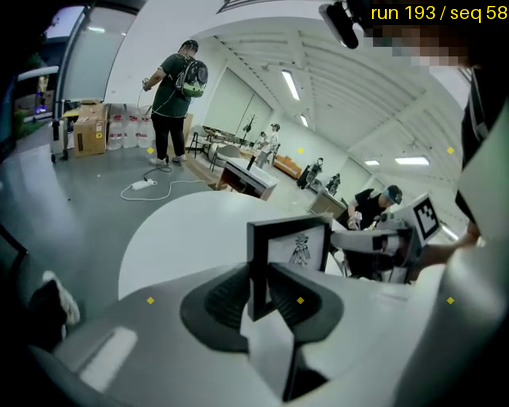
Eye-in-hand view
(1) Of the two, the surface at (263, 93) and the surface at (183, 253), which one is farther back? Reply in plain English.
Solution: In this photo, of the surface at (263, 93) and the surface at (183, 253), the more distant one is the surface at (263, 93).
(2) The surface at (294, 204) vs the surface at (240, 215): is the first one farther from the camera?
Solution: Yep.
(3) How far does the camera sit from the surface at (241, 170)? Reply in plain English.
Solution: The surface at (241, 170) is at a depth of 1.27 metres.
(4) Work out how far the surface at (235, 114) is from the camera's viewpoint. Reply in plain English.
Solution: From the lens, the surface at (235, 114) is about 3.63 metres away.
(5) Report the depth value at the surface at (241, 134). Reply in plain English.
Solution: In this image, the depth of the surface at (241, 134) is roughly 4.59 metres.
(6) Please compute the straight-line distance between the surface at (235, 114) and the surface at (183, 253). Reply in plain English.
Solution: The distance from the surface at (235, 114) to the surface at (183, 253) is 4.76 metres.
